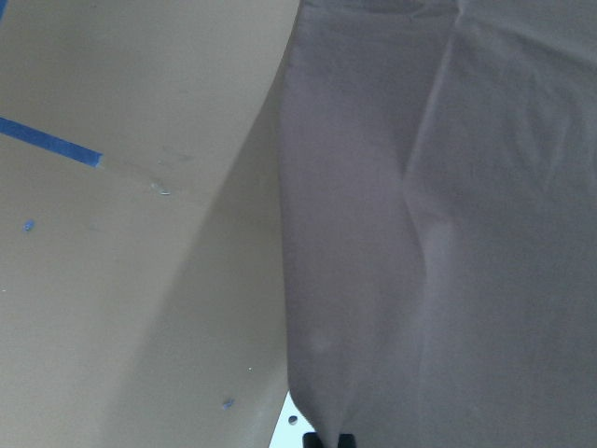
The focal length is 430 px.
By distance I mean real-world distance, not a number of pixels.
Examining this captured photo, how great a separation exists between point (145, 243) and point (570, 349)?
0.30 m

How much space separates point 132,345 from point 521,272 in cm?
27.6

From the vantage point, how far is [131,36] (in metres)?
0.29

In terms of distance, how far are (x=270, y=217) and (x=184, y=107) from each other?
95 mm

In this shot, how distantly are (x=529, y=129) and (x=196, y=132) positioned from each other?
23.8cm

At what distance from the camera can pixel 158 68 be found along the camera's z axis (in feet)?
0.96

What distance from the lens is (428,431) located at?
0.28 metres

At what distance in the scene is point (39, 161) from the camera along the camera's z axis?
0.949ft

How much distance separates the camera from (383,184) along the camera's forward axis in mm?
285

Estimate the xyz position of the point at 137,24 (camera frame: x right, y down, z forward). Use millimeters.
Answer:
(-108, -135, 290)

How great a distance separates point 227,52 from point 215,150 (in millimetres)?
67

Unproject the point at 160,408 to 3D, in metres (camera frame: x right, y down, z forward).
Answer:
(-0.097, 0.128, 0.306)

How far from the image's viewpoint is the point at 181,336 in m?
0.30

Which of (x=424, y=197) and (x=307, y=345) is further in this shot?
(x=424, y=197)

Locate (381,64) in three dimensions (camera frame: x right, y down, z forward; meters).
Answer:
(0.058, -0.113, 0.304)

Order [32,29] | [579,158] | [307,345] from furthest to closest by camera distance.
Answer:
[579,158] → [32,29] → [307,345]

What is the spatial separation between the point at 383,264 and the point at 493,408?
12.3 cm

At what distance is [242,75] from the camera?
0.30 meters

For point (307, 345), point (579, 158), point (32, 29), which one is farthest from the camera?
point (579, 158)

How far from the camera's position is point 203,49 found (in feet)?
0.97

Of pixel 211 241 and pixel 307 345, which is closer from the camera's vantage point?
pixel 307 345

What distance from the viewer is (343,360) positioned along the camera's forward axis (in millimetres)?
225

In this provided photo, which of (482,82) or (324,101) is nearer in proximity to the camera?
(324,101)
